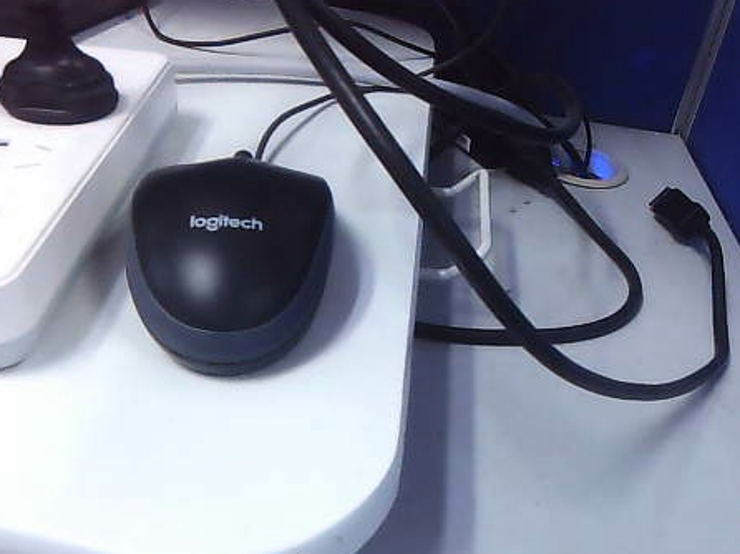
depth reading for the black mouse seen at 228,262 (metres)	0.208
